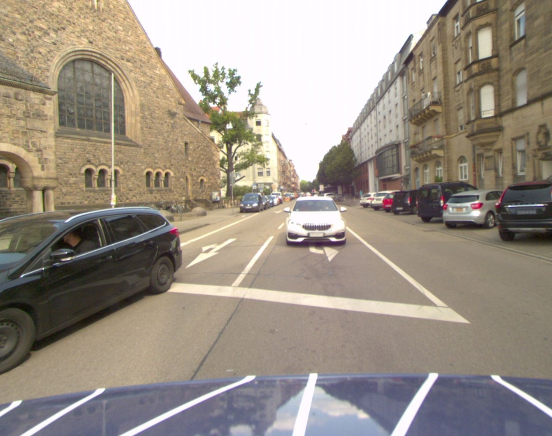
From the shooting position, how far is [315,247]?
10.8 m

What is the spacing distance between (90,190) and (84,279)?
25.5m

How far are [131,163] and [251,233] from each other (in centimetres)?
1875

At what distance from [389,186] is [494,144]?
98.4 ft

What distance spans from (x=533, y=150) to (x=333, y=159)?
199 feet

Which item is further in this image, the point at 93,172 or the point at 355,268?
the point at 93,172

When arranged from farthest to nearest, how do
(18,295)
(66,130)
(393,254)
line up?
(66,130) → (393,254) → (18,295)

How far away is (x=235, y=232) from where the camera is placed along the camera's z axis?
668 inches

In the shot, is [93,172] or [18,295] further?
[93,172]

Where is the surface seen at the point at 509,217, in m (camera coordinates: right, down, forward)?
(6.20, 0.00, 8.75)

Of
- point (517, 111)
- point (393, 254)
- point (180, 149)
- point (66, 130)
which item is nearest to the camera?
point (393, 254)

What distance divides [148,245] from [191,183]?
3265 centimetres

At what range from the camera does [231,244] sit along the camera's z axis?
12.5 m

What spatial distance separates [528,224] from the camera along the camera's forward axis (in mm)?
8368

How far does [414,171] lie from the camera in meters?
37.6

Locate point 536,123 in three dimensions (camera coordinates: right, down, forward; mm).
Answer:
(13257, -4730, 16308)

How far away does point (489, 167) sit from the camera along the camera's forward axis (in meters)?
21.6

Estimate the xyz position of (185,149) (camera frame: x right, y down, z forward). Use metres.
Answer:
(-8.47, -6.70, 35.27)

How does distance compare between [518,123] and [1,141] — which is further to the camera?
[518,123]

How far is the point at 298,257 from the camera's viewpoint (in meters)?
9.39

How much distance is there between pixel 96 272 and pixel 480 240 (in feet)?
35.4

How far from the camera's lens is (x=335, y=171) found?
228 feet

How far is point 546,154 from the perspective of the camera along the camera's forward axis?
16178 mm
